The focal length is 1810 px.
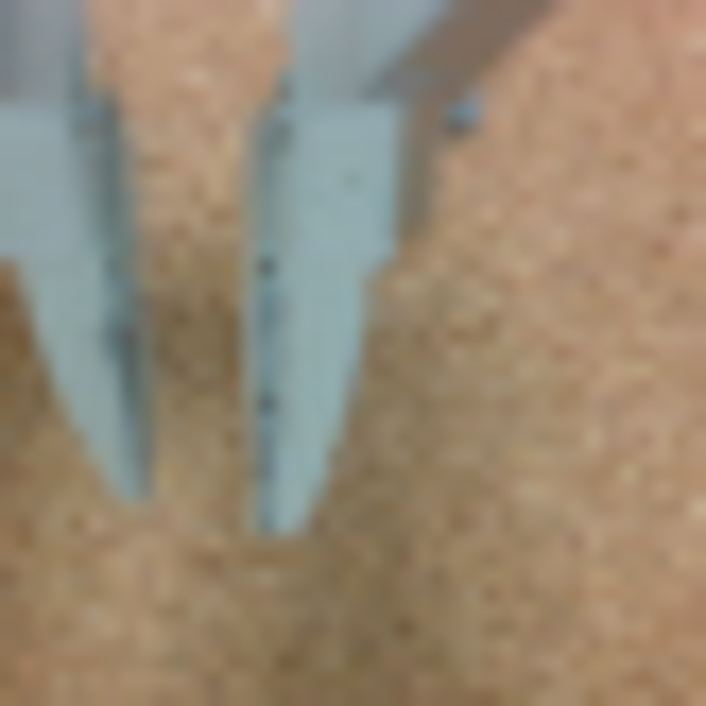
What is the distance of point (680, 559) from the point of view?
1.027 ft

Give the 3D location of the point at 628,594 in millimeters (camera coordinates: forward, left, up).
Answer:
(310, -47, -41)

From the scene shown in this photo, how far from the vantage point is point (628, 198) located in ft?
1.193

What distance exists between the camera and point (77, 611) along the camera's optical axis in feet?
1.042

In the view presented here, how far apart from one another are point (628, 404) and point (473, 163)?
68 millimetres

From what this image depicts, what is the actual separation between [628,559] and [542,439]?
0.095ft

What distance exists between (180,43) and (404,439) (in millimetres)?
120

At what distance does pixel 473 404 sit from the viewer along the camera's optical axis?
13.25 inches

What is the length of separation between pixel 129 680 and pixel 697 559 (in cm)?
9.9

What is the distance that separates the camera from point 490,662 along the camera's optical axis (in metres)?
0.303

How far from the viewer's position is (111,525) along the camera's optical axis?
328mm

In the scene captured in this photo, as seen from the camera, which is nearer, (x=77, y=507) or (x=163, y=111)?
(x=77, y=507)

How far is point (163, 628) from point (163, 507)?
0.025 m

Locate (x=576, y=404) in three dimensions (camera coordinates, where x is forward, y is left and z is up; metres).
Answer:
(0.334, -0.041, -0.010)

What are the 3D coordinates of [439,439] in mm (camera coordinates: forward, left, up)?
(333, -16, -16)

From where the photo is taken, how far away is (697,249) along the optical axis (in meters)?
0.354

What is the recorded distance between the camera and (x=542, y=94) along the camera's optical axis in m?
0.383

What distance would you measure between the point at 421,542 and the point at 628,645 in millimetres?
40

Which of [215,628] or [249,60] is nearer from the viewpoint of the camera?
[215,628]

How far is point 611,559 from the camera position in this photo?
12.35 inches

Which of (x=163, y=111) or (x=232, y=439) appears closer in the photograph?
(x=232, y=439)
